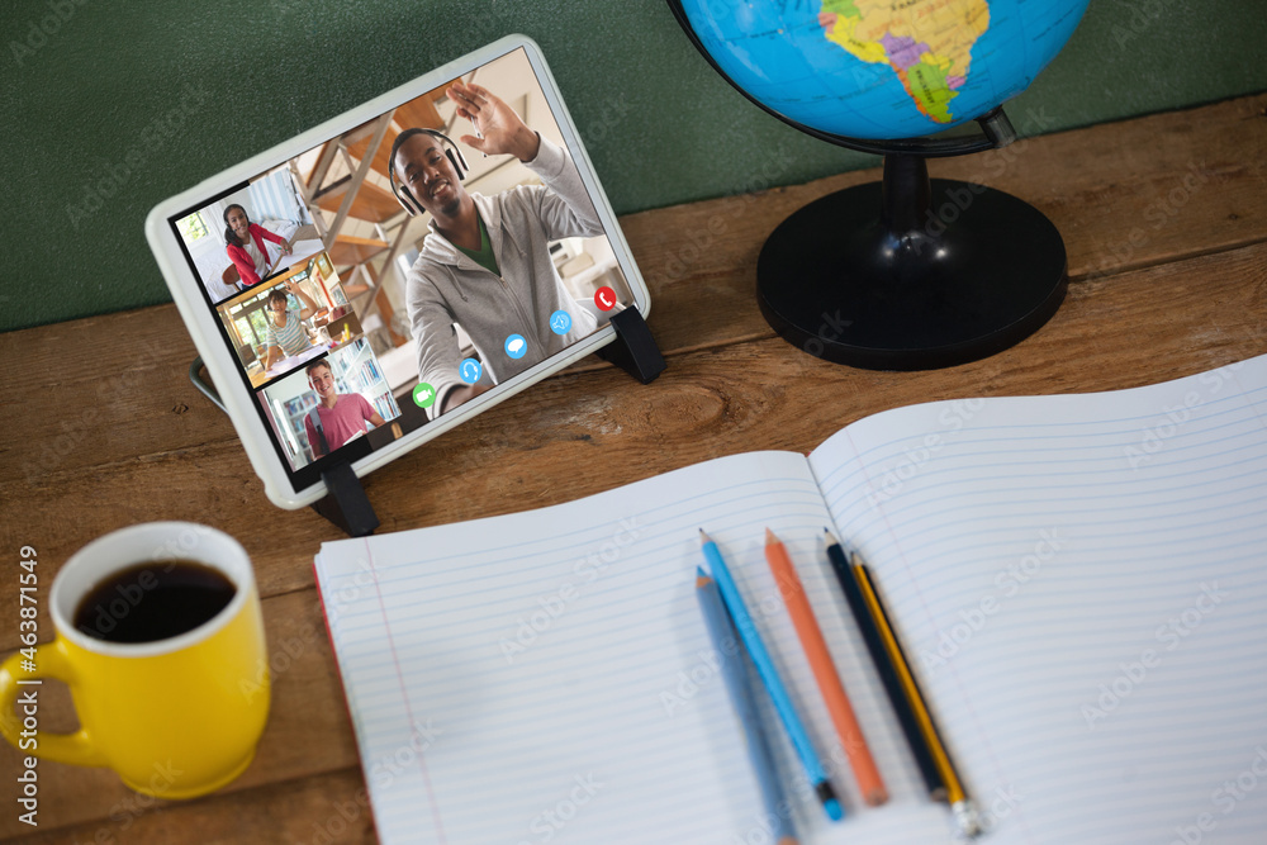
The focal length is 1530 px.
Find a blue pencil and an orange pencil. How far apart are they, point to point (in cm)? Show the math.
Blue pencil: pixel (770, 678), depth ≈ 66.4 cm
Orange pencil: pixel (824, 673), depth ≈ 66.6 cm
Offset in the image plane ≈ 2.3 cm
Depth offset = 66.6 - 66.4 = 0.2 cm
Total distance = sqrt(offset in the image plane^2 + depth offset^2) = sqrt(2.3^2 + 0.2^2) = 2.3 cm
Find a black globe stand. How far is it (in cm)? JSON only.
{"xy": [911, 271], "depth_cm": 86.2}
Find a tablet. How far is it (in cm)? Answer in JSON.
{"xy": [397, 267], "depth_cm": 79.3}
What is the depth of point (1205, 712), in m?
0.648
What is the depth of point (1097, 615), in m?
0.679
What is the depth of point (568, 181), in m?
0.826
